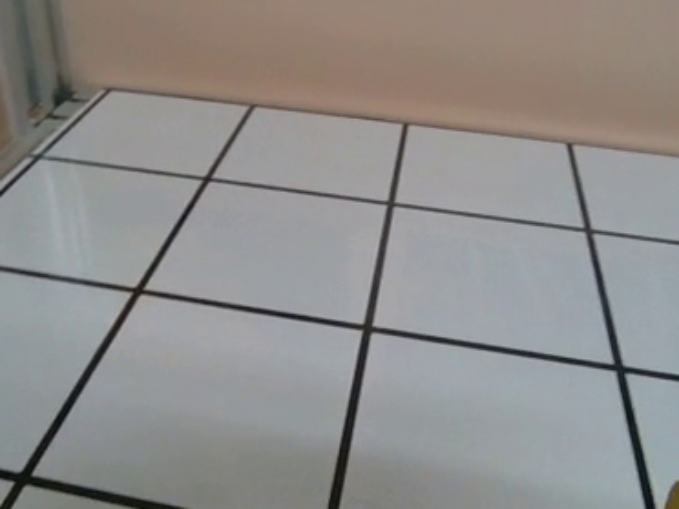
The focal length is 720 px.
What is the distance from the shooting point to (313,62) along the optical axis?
0.486m

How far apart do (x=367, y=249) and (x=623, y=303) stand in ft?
0.379

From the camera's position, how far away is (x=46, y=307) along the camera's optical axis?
0.294 metres

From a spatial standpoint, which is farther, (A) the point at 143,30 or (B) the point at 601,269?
(A) the point at 143,30

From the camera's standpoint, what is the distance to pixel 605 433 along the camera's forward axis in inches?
10.33

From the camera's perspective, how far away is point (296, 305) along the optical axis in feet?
1.007

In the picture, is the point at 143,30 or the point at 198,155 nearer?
the point at 198,155

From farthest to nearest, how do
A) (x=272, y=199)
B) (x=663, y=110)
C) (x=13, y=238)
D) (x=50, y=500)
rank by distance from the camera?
(x=663, y=110)
(x=272, y=199)
(x=13, y=238)
(x=50, y=500)

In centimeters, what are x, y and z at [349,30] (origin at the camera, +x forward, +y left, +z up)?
(47.1, -0.6, 14.6)

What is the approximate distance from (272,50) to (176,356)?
0.275 metres

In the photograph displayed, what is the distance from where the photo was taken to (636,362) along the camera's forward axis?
0.294m

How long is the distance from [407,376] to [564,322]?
7.8 cm

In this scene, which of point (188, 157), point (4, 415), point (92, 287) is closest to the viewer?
point (4, 415)

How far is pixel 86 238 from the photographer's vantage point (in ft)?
1.105

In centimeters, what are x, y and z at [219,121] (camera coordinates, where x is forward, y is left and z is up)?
(44.9, 7.5, 8.3)

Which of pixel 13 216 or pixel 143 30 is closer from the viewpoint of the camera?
pixel 13 216

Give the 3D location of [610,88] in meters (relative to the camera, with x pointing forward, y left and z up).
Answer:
(0.467, -0.171, 0.105)

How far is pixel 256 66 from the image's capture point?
1.618 feet

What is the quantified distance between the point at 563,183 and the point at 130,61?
0.305 meters

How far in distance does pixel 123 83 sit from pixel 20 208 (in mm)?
189

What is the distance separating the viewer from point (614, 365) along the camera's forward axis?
0.292m

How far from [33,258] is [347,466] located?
178mm

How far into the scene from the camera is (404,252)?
13.57 inches
